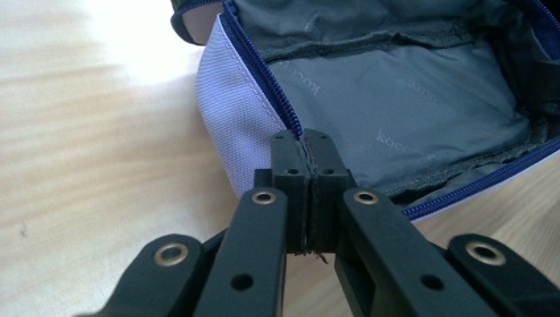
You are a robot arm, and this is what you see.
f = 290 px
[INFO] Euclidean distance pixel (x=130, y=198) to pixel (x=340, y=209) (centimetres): 14.6
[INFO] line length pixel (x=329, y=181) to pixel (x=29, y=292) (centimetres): 15.7
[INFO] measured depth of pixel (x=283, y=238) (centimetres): 6.3
